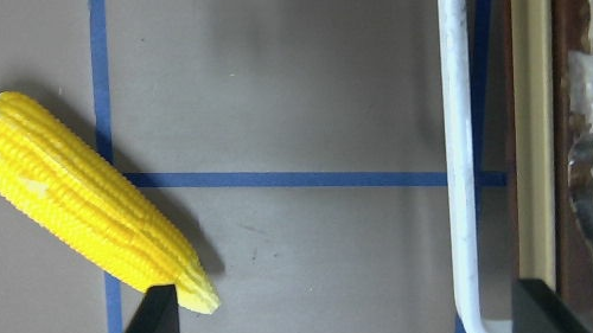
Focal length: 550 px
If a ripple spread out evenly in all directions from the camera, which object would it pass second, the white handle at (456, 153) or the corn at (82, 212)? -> the corn
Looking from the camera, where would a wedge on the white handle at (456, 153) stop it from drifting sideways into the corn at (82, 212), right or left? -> left
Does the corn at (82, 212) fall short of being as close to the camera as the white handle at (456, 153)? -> yes
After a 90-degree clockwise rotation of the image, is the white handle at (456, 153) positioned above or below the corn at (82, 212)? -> below
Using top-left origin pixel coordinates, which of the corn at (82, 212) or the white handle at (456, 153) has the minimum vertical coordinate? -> the white handle
